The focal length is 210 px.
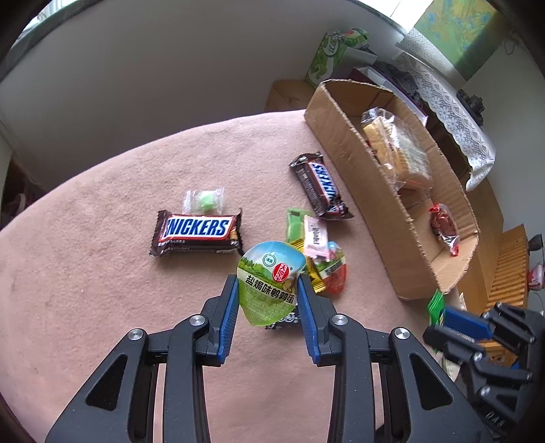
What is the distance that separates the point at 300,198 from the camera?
0.20 meters

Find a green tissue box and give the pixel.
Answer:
[335, 51]

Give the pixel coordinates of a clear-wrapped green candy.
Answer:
(206, 201)

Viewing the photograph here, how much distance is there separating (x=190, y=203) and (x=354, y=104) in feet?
0.84

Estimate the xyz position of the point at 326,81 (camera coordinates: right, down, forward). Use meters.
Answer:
(0.066, -0.164, 0.190)

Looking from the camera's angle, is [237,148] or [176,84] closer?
[237,148]

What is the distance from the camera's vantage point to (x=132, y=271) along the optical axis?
0.14 metres

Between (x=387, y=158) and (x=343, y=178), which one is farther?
(x=343, y=178)

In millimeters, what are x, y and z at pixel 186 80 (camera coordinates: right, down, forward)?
(-248, -441, 489)

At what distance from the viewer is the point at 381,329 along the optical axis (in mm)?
175

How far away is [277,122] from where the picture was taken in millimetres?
230

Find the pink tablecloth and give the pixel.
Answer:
(85,290)

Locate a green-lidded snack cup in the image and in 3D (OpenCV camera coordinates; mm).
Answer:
(270, 282), at (1, 30, 108)

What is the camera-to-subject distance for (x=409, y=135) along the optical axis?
0.656ft

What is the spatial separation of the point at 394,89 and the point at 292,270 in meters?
0.85

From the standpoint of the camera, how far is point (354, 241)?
202 mm

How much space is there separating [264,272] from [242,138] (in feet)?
0.52

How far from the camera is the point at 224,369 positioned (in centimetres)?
13.7

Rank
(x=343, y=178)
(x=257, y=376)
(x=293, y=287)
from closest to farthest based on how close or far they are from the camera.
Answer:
(x=293, y=287) < (x=257, y=376) < (x=343, y=178)

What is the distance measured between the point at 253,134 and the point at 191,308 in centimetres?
18.5

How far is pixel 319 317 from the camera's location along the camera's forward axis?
81mm
